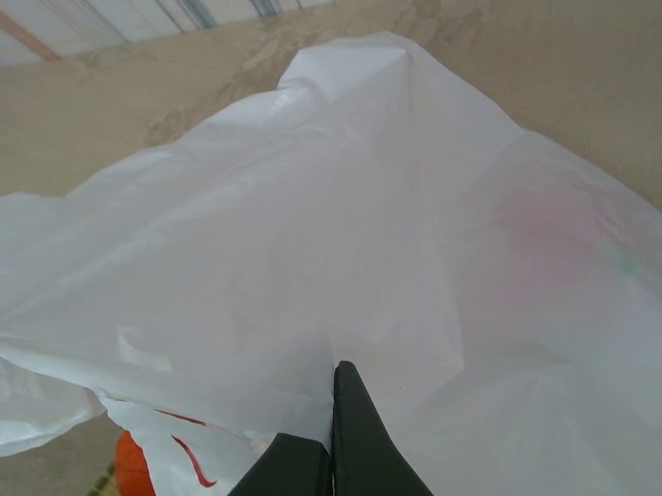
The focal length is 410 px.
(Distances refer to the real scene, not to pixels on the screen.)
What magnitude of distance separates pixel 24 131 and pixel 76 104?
0.306 feet

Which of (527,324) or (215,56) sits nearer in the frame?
(527,324)

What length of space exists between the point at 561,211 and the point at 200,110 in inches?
15.26

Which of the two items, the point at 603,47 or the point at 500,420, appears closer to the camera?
the point at 500,420

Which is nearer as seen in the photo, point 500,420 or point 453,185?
point 500,420

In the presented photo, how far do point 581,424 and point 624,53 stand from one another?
0.30 metres

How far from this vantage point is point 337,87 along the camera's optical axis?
11.40 inches

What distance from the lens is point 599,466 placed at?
0.854 ft

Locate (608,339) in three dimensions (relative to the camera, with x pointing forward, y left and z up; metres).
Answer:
(0.276, -0.191, -0.064)

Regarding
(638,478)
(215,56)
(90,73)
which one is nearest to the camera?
(638,478)

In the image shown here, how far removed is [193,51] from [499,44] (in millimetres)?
351

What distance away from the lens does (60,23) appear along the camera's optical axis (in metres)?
0.52

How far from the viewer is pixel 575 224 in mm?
306

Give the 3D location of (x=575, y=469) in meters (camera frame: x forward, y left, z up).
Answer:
(0.263, -0.161, -0.146)

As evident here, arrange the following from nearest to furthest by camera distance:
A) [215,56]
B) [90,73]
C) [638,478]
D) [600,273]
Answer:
[638,478] → [600,273] → [215,56] → [90,73]

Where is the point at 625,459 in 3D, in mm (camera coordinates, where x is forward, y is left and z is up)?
(256, -188, -136)

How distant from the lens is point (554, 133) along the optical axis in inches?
13.29

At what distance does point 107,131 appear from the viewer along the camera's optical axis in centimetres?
51.2

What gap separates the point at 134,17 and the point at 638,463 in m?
0.65

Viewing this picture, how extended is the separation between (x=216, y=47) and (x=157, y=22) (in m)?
0.09

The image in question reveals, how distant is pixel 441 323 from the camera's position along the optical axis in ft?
1.01

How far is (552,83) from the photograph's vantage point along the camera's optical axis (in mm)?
349

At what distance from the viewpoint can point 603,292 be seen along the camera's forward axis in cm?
28.5
